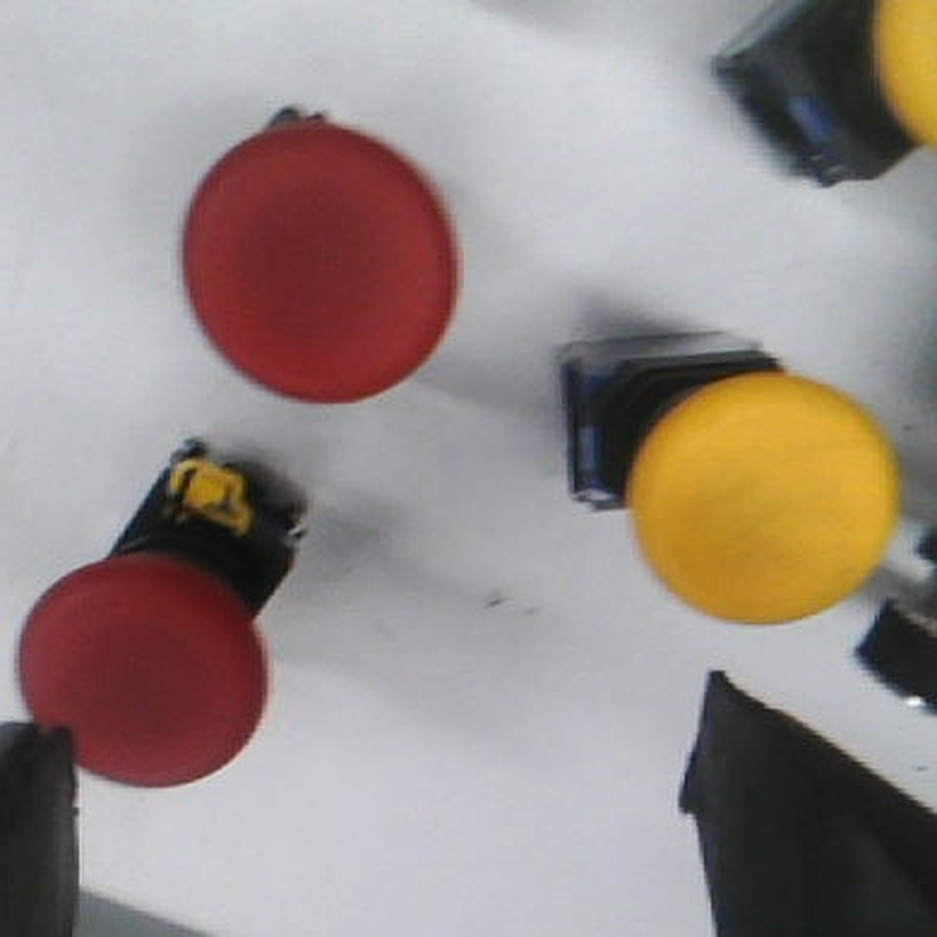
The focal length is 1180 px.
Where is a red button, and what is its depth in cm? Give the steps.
Location: (318, 246)
Edges: (219, 162), (422, 364)
Apparent size = √((422 − 219)² + (364 − 162)²) = 286 px
Physical size ≈ 3.8 cm
Distance from the camera = focal length × physical size ÷ apparent size = 1180 × 3.8 ÷ 286 = 15.7 cm
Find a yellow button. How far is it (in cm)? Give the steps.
Location: (760, 493)
Edges: (673, 589), (856, 405)
Apparent size = √((856 − 673)² + (589 − 405)²) = 260 px
Physical size ≈ 3.7 cm
Distance from the camera = focal length × physical size ÷ apparent size = 1180 × 3.7 ÷ 260 = 16.8 cm
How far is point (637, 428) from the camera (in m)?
0.209
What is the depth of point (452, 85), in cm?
22.4
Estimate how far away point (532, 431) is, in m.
0.244
